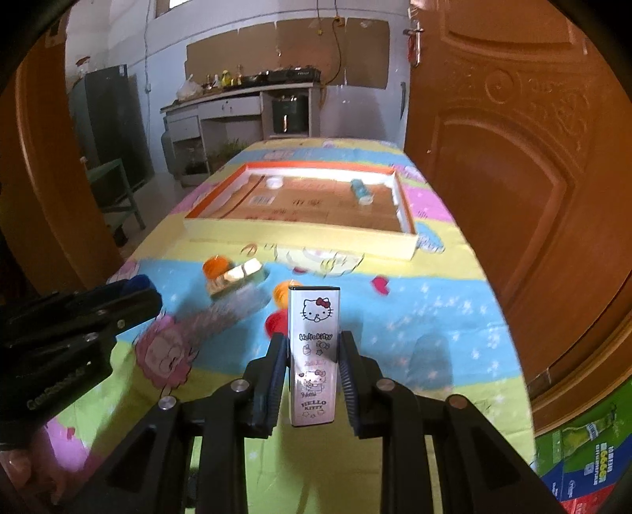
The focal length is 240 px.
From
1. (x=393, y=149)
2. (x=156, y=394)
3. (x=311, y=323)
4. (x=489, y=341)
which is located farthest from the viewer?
(x=393, y=149)

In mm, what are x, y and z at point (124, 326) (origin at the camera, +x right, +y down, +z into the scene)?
(-105, 28, 102)

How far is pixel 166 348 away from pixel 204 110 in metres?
1.797

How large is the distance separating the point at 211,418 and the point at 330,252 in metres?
0.240

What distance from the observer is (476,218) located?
527 mm

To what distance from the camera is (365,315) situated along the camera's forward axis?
21.8 cm

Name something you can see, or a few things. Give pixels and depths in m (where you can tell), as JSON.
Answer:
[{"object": "green carton", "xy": [585, 454]}, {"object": "white Hello Kitty box", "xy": [313, 356], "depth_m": 0.113}]

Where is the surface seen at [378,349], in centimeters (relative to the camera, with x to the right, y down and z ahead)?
(5.4, 6.2, 19.2)

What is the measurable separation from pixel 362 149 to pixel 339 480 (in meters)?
0.716

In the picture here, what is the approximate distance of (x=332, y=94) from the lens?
61.10 inches

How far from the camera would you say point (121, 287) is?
0.133 m

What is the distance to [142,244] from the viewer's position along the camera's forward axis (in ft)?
1.034

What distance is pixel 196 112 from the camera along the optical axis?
1.315 m

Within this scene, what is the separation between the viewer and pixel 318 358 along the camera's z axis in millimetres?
114

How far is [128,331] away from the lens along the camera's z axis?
199 millimetres

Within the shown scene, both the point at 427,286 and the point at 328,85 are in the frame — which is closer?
the point at 427,286

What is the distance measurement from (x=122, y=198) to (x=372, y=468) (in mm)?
2887

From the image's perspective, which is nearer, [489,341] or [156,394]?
[156,394]
